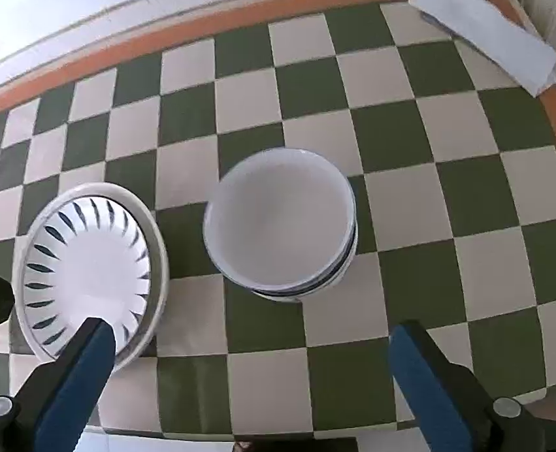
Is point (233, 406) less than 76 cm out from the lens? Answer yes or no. yes
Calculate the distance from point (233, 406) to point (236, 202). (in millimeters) about 194 mm
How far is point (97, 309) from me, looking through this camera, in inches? about 15.2 in
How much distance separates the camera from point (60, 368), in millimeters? about 86 mm
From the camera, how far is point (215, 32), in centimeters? about 50.1 cm
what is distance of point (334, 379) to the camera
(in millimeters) about 346 mm
